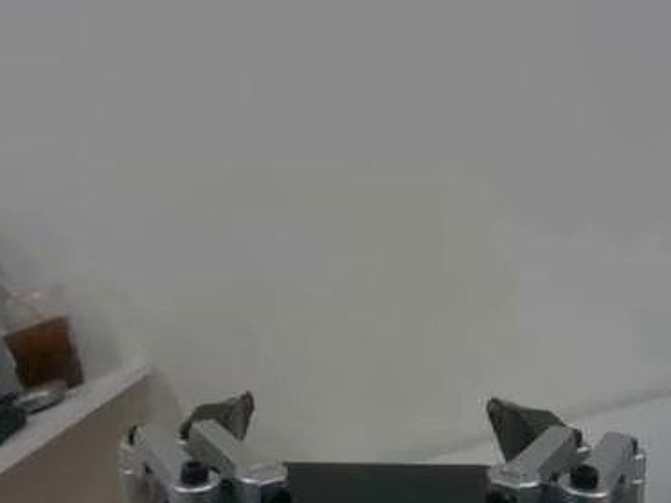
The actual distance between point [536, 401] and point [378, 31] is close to 18 in.
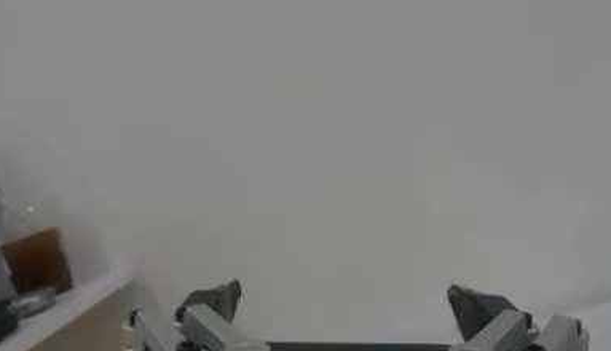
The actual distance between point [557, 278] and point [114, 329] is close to 24 in.
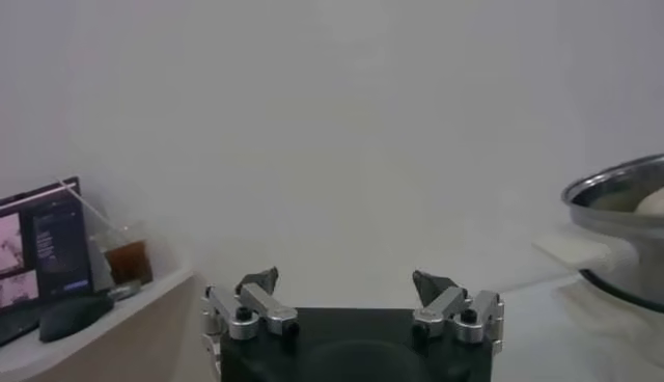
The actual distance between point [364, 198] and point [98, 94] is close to 23 in.
